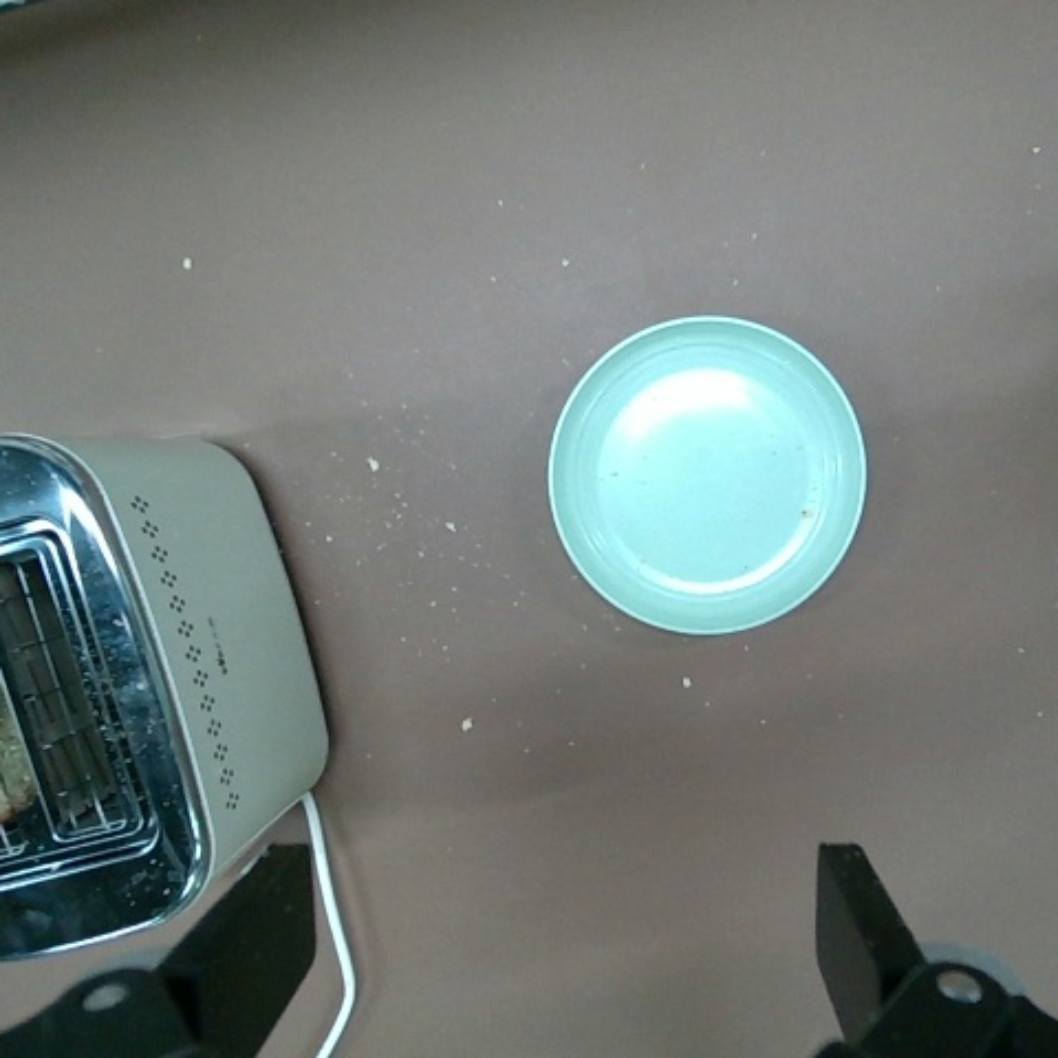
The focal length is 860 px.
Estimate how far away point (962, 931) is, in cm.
58.6
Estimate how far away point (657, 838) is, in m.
0.585
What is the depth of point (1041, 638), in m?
0.565
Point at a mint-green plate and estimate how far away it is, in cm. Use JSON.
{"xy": [706, 483], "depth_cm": 55.4}
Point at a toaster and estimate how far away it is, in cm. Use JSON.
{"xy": [117, 574], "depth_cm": 39.3}
